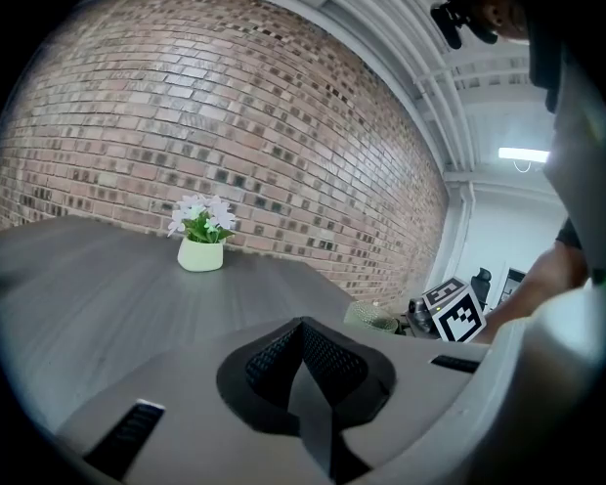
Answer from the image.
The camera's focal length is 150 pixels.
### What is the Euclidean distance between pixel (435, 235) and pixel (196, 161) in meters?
3.073 metres.

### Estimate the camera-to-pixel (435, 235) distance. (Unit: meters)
1.995 metres.

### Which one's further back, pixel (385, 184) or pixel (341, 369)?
Pixel (385, 184).

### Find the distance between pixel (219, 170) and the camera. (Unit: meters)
0.521 metres.

